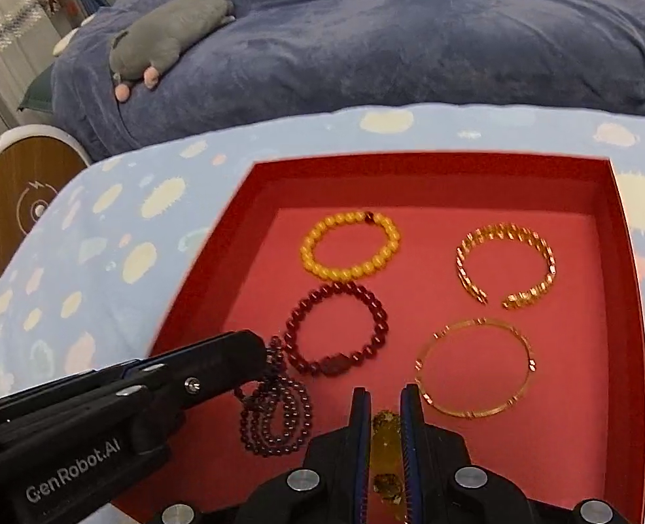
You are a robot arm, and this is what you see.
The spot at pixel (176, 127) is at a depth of 96.3 centimetres.
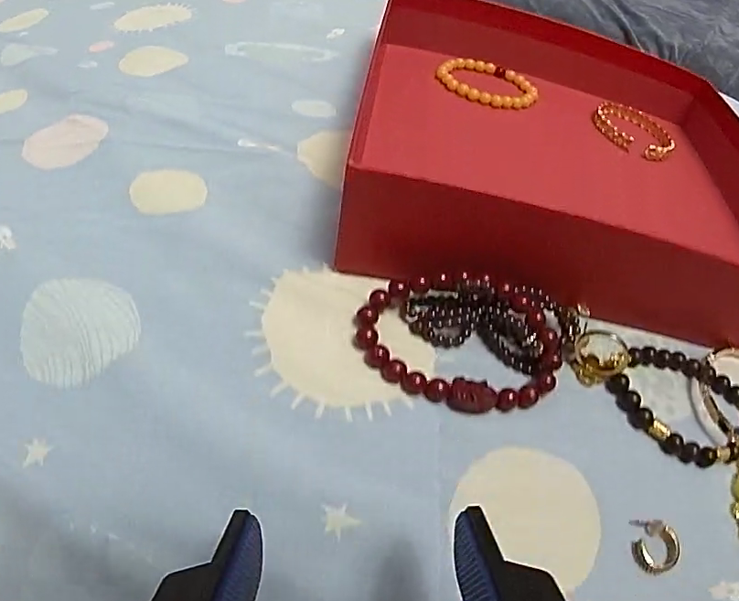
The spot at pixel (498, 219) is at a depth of 18.6 centimetres.
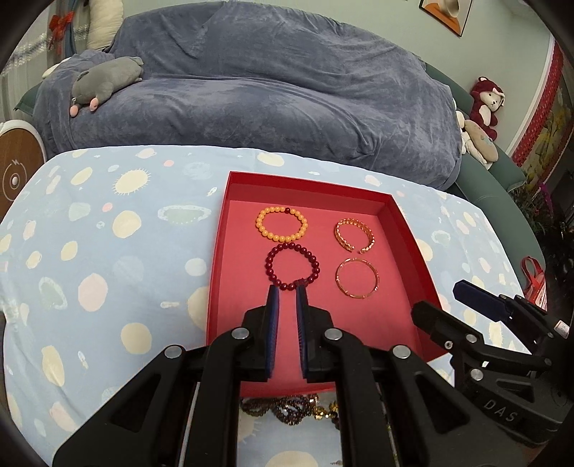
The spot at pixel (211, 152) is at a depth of 36.7 centimetres.
